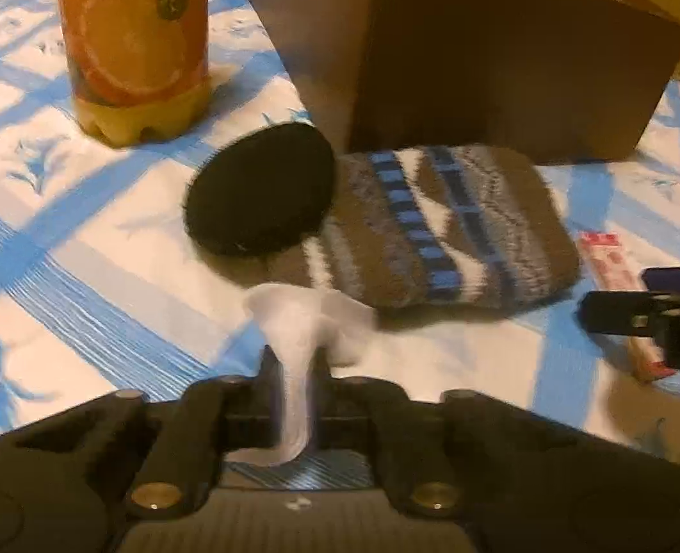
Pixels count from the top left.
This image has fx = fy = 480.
| range to the spot at pixel (118,212) (metres) | 0.21 |
| range to the spot at pixel (466,365) (metres) | 0.18 |
| range to the spot at pixel (116,286) (metres) | 0.18 |
| range to the spot at pixel (171,64) (metres) | 0.22 |
| range to the spot at pixel (237,329) (metres) | 0.18 |
| range to the spot at pixel (590,279) (metres) | 0.22 |
